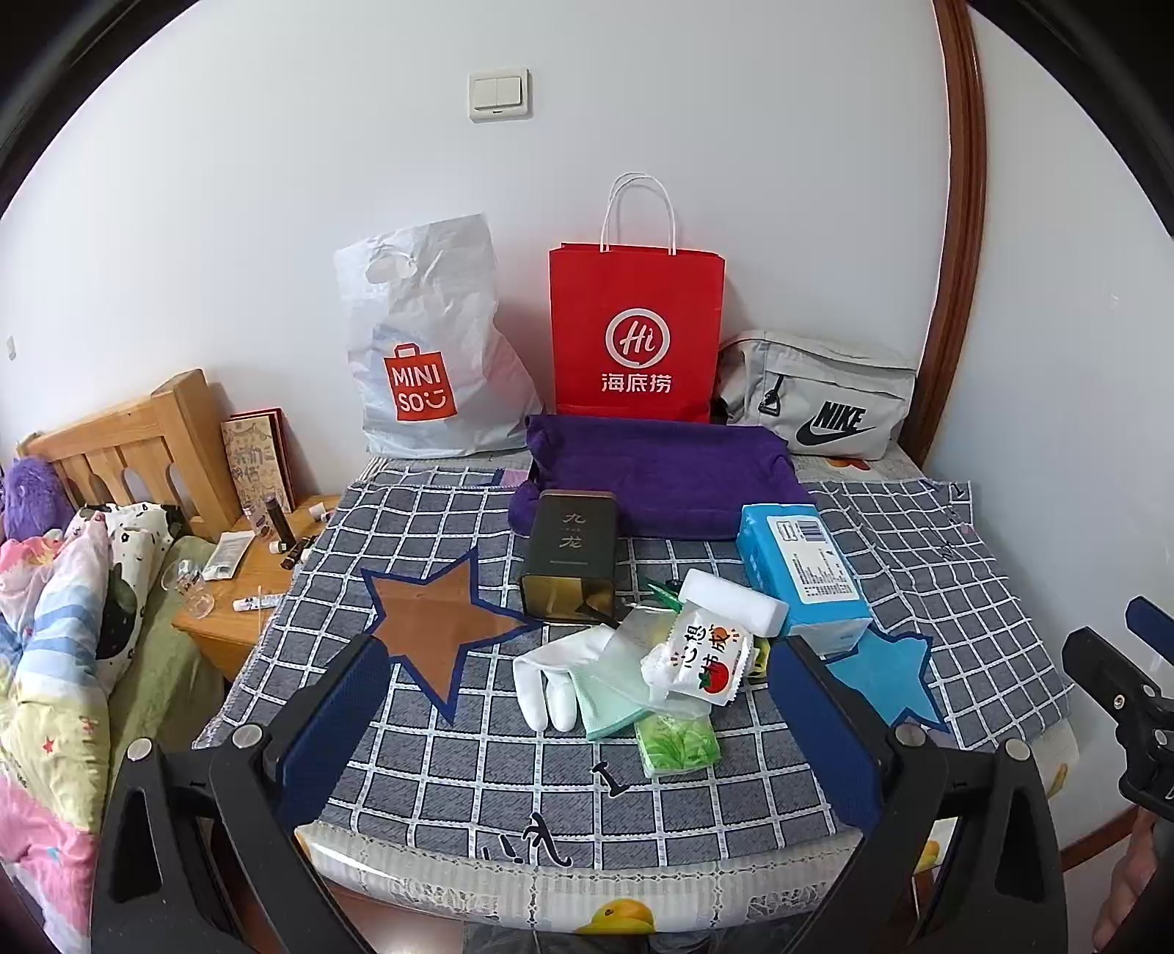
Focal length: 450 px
Question: Seen from the camera, in which direction would pushing the blue tissue pack at <799, 572> sideways never bring it nearer to the white glove: right or left?
Answer: right

Question: From the camera's view, which way should the white glove be slid if it is meant to get closer to the blue tissue pack at <799, 572> sideways: left or right?
Answer: right

Question: Lit by the same flash from equal distance, which of the white Miniso bag at <426, 344> or the dark tin at <569, 554> would block less of the light?
Answer: the dark tin

